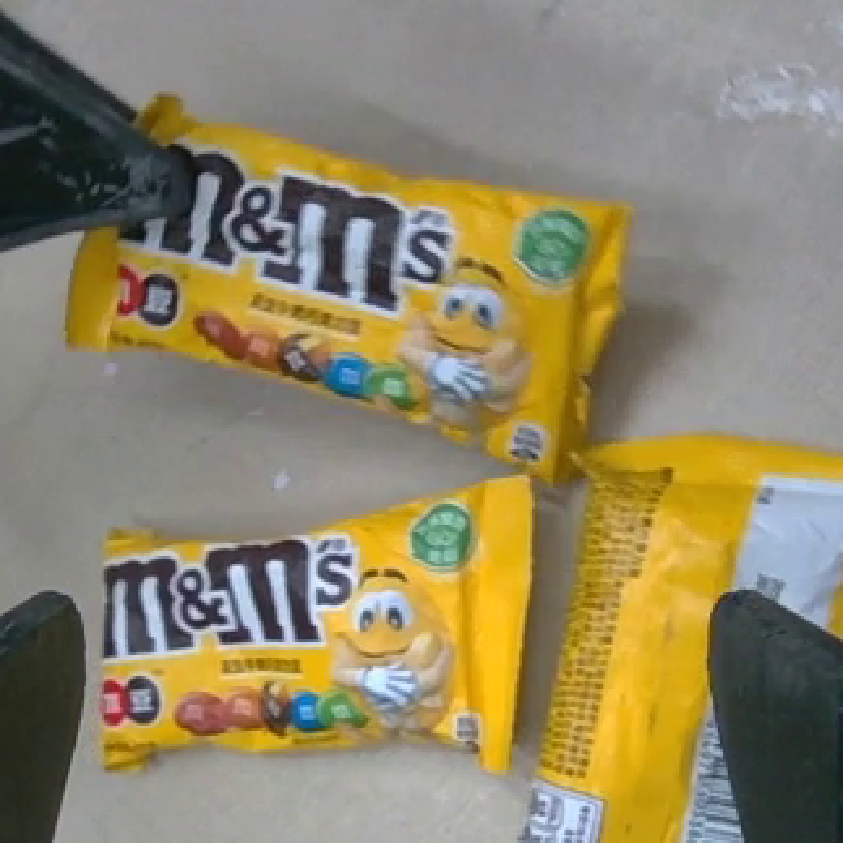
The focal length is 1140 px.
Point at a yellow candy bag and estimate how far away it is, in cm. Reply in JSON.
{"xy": [413, 293], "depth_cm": 24.4}
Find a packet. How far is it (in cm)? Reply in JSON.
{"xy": [327, 635], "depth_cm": 26.2}
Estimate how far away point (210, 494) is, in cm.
31.0
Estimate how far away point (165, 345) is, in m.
0.27
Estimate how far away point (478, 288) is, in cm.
24.0
